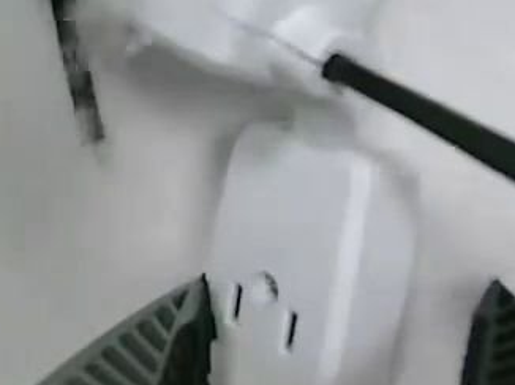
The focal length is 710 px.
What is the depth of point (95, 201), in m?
0.175
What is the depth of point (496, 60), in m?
0.137
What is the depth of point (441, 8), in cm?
13.9
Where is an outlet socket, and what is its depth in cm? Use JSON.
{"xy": [305, 253], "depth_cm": 13.1}
